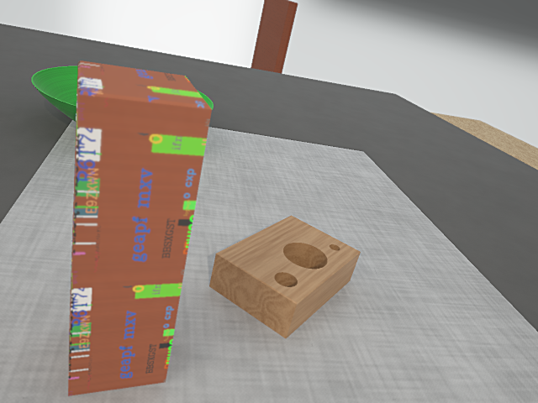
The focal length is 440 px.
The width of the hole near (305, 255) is 2.6 centimeters.
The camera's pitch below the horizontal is 25 deg.
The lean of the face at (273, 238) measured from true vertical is 90 deg.
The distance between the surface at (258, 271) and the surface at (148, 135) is 11.7 centimeters.
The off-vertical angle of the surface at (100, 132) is 0 deg.
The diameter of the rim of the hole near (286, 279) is 1.2 centimeters.
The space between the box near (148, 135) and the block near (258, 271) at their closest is 4.1 centimeters.
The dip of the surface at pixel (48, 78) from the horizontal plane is 48 deg.
